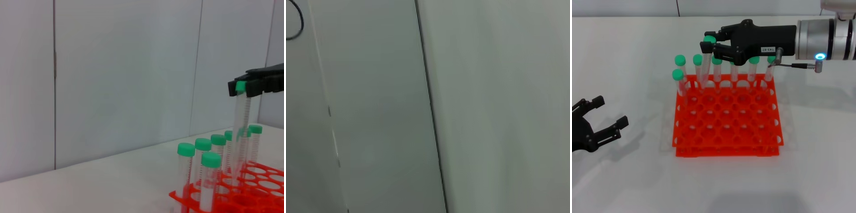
Prompt: whats closer to the camera the spot at [550, 74] or the spot at [301, 53]
Response: spot at [550, 74]

Prompt: Distance between the spot at [414, 138] and the spot at [550, 74] please
I need it in meters.
Response: 0.64

Prompt: Guess how far the spot at [469, 141] is from the lens. I need it in meters.
Response: 1.31

Prompt: What is the depth value of the spot at [414, 138], in meters?
Response: 1.53

Prompt: Say the depth of the spot at [485, 167]. I need it in meters.
Response: 1.26

Prompt: What's the distance from my viewpoint to the spot at [412, 204], in meters?
Response: 1.56

